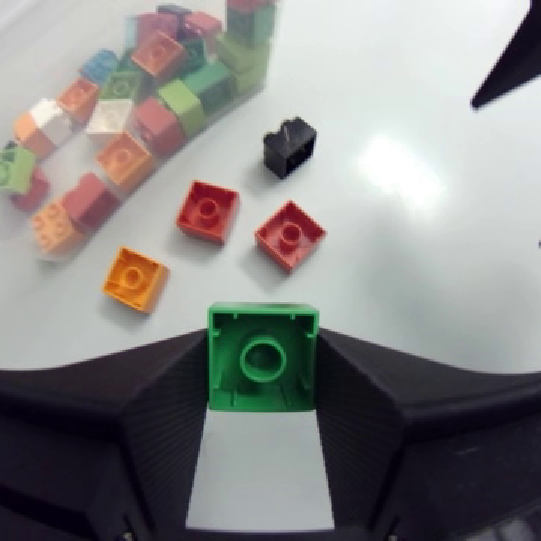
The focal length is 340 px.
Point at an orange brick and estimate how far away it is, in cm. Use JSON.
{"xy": [136, 278], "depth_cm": 20.8}
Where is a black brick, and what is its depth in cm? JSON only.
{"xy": [289, 145], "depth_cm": 21.0}
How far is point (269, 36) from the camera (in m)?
0.210
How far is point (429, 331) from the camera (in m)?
0.207
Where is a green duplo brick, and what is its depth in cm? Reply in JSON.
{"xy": [263, 358], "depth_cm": 9.2}
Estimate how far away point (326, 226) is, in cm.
22.8
